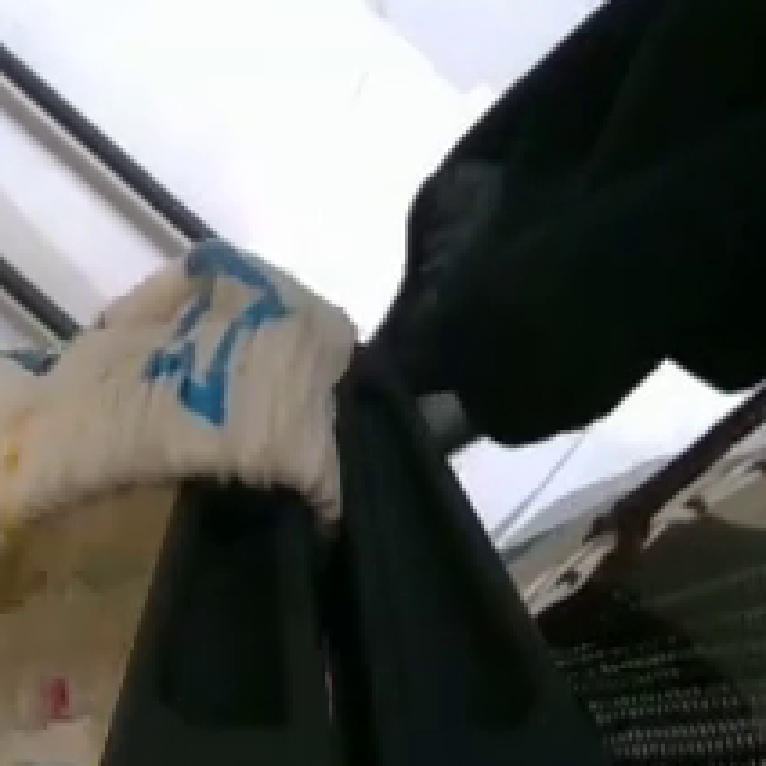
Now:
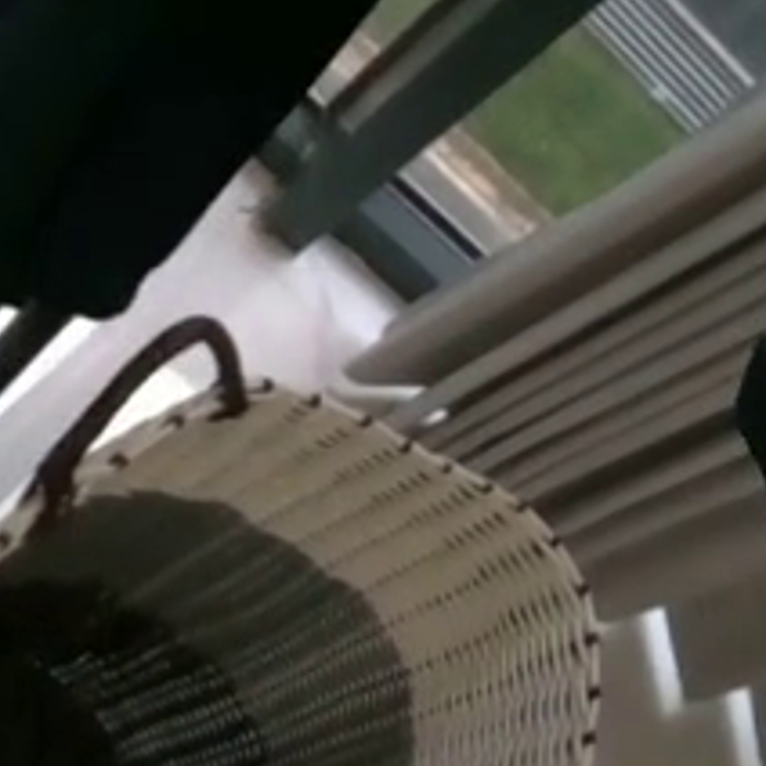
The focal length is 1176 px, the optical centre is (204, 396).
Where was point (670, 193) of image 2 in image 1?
out of view
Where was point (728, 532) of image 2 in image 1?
out of view
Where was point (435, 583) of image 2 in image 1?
out of view
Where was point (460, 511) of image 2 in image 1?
out of view
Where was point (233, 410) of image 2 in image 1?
out of view
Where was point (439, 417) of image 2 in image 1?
out of view
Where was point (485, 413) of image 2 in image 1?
out of view
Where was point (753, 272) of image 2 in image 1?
out of view
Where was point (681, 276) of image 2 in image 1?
out of view
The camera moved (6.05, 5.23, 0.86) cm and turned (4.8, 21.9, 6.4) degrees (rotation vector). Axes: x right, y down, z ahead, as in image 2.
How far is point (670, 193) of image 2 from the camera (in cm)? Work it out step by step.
Match in image 1: out of view, so can't triangulate
Depth ≈ 102.8 cm
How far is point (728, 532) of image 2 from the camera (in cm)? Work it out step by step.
Match in image 1: out of view, so can't triangulate
Depth ≈ 119.3 cm
